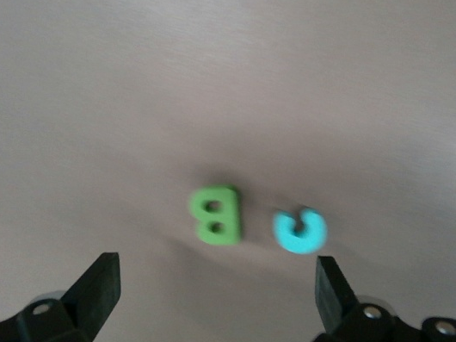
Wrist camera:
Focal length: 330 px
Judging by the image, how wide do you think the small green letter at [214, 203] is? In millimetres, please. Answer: 24 millimetres
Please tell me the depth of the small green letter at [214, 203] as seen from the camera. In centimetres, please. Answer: 18.0 centimetres
